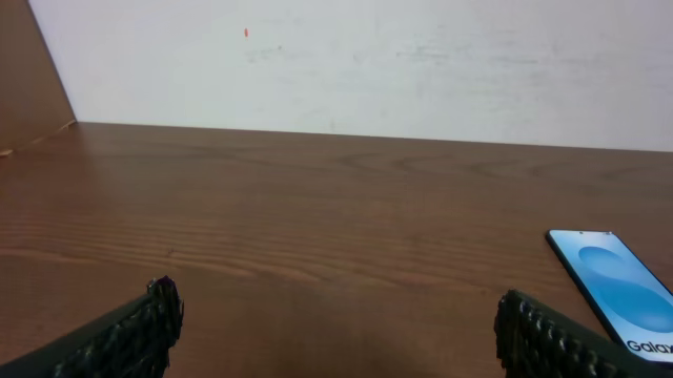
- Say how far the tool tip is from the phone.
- 332 mm.
